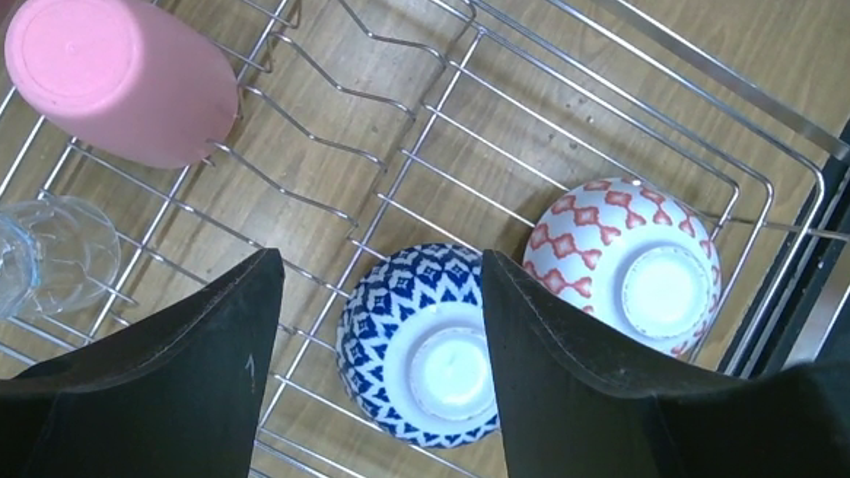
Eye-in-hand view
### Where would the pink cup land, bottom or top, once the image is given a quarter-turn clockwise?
top

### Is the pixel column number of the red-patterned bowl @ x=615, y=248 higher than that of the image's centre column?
yes

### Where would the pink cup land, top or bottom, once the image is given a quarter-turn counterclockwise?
bottom

